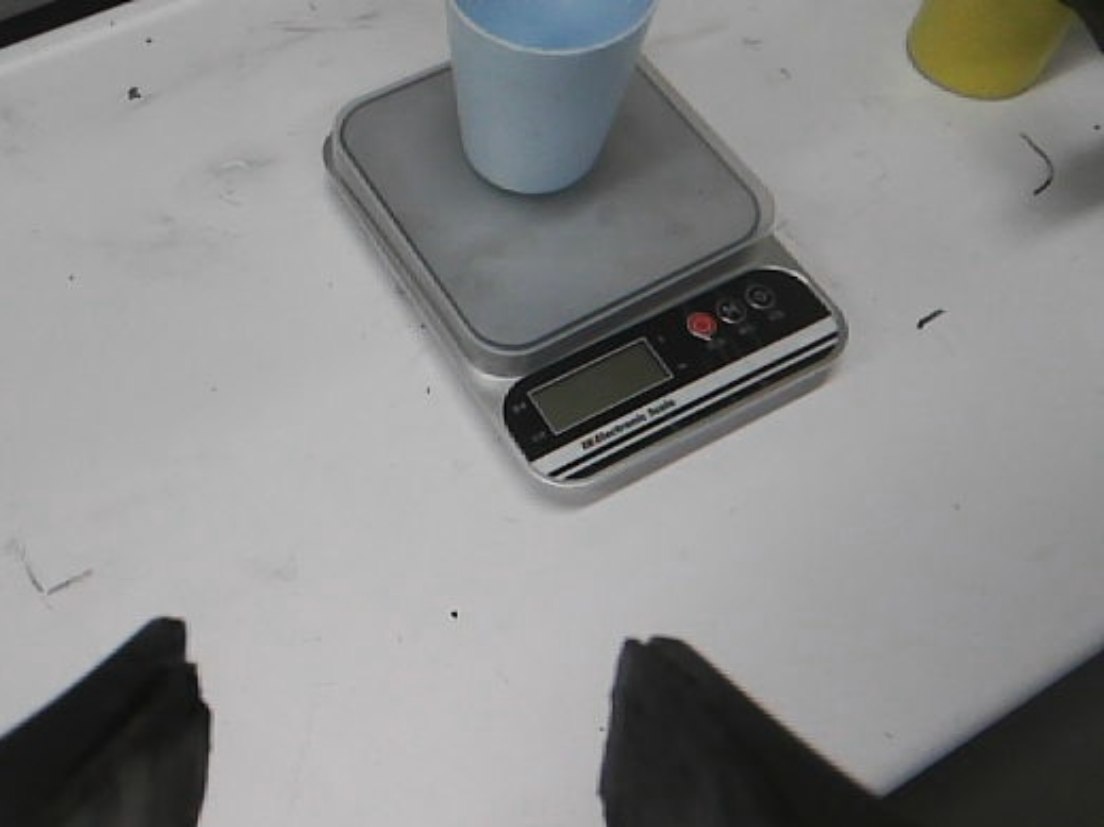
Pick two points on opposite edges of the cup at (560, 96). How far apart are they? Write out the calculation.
Real span ≈ 6.1 cm
Edges: (456, 96), (622, 96)
Apparent span = 622 − 456 = 166 px
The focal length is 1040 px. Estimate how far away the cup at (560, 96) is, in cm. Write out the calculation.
Distance from the camera = focal length × real span ÷ apparent span = 1040 × 6.1 ÷ 166 = 38.2 cm
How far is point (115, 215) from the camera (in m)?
0.468
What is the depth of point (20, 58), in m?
0.511
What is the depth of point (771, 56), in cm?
51.4
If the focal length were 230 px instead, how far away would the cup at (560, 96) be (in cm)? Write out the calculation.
Distance from the camera = focal length × real span ÷ apparent span = 230 × 6.1 ÷ 166 = 8.5 cm
